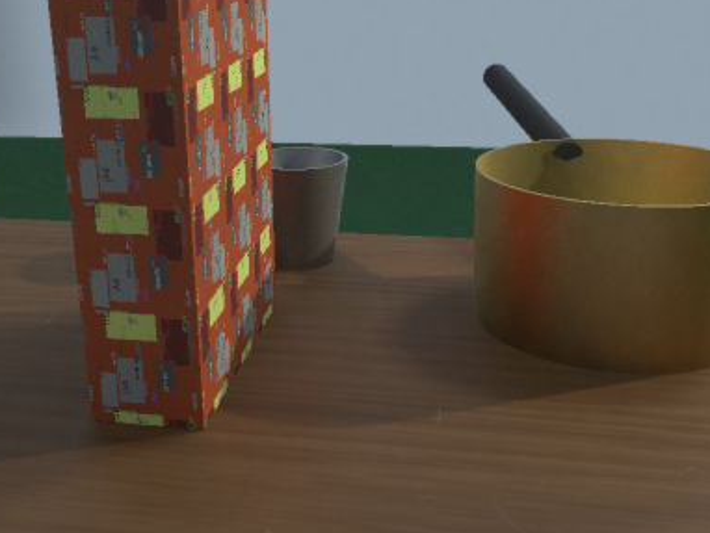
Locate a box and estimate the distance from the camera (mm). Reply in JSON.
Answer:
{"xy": [166, 181], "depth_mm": 398}

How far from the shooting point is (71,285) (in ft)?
2.052

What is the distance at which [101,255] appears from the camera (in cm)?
41.5

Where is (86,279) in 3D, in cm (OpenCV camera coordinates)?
(-12.7, 0.6, 42.0)

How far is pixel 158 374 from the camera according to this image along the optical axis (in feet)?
1.418

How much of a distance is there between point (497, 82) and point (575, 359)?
12.07 inches

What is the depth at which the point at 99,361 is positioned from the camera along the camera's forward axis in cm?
43.4

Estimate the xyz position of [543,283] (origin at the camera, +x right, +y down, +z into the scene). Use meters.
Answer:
(0.103, 0.009, 0.503)

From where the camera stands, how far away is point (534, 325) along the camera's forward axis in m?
0.515

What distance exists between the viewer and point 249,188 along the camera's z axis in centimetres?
50.7

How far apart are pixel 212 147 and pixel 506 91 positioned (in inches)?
13.89

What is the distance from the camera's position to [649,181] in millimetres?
621

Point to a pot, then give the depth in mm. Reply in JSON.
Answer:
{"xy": [617, 257], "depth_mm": 479}

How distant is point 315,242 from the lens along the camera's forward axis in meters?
0.647

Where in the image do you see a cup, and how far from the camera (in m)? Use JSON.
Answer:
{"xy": [305, 205], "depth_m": 0.631}

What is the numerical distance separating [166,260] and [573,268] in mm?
218
